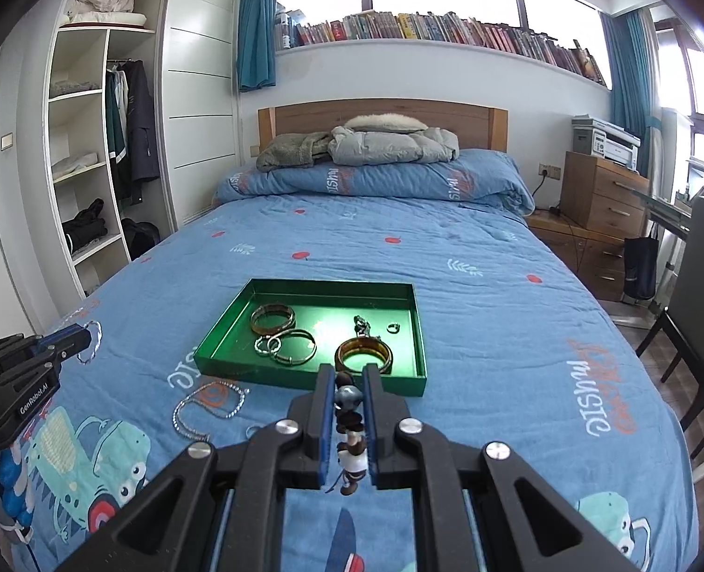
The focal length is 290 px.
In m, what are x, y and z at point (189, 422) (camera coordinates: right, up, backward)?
(-0.198, -0.165, -0.278)

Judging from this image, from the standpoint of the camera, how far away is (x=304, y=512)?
0.199 m

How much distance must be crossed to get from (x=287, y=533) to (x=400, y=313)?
0.368 meters

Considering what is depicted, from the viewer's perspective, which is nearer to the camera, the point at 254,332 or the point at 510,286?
the point at 254,332

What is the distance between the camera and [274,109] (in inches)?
62.21

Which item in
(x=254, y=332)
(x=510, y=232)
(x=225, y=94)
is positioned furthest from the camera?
(x=225, y=94)

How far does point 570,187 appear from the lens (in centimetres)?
134.0

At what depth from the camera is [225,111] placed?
1.558 metres

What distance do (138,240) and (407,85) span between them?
180.6 centimetres

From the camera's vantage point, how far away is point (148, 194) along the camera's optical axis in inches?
50.67

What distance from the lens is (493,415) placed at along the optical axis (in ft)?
0.931

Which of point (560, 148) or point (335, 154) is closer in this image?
point (335, 154)

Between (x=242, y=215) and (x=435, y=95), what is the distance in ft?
4.319

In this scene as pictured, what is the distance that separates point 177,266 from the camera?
0.673 meters

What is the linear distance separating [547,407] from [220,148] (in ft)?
6.728

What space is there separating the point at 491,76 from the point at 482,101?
0.192 m

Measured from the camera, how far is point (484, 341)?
40.3cm

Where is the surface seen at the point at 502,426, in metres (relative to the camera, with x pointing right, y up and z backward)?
(0.175, -0.160, -0.269)

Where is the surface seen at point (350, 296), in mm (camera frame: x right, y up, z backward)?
(-3, -20, -511)

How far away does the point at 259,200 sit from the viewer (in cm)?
127.9

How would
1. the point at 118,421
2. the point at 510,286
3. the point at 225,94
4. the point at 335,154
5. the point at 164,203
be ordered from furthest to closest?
the point at 225,94, the point at 164,203, the point at 335,154, the point at 510,286, the point at 118,421

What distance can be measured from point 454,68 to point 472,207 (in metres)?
0.985

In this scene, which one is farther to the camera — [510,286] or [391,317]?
[510,286]
